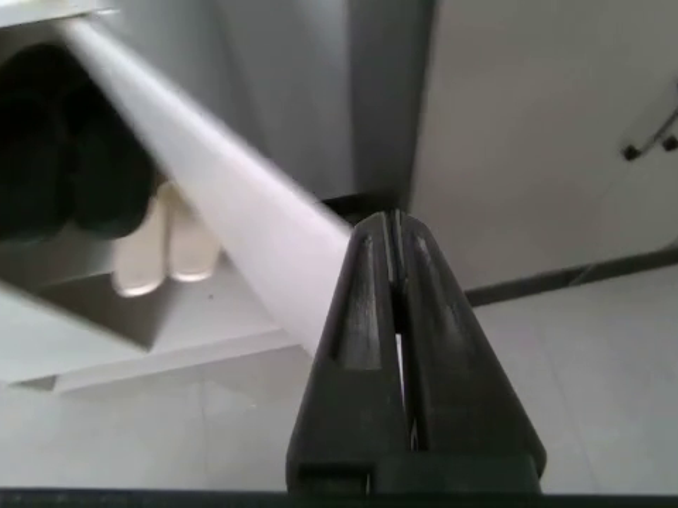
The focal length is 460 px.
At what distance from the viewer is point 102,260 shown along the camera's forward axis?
2.293ft

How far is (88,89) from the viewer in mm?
478

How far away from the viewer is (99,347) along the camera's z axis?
0.82m

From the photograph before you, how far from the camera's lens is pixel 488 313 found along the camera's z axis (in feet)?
3.44

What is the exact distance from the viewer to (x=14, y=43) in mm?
475

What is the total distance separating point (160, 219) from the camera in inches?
27.90

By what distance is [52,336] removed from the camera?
732mm

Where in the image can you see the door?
(233, 210)

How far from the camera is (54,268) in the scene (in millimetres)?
681
